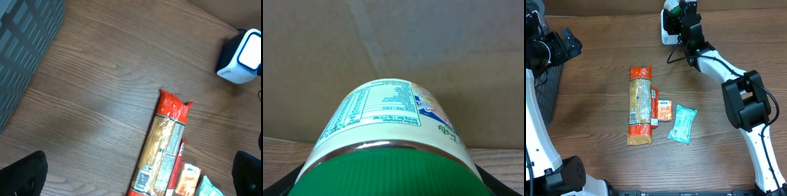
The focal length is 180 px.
How much more forward travel do the fingers need to be level with the basket at pixel (x=0, y=65) (inches)?
About 5.1 in
What's the horizontal offset of the basket at pixel (x=0, y=65) from the tool tip in this view (inches)?
Left 6.3 in
